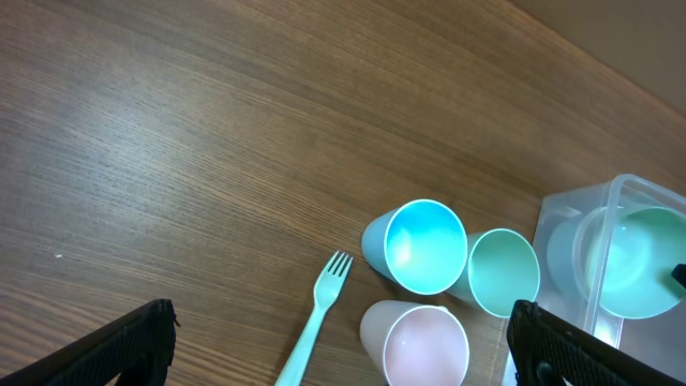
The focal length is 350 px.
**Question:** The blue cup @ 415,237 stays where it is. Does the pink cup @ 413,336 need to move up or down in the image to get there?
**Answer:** up

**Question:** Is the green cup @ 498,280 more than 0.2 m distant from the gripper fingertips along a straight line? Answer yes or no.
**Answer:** yes

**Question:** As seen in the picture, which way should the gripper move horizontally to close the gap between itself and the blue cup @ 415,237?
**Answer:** right

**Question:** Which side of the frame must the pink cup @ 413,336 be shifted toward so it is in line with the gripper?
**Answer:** left

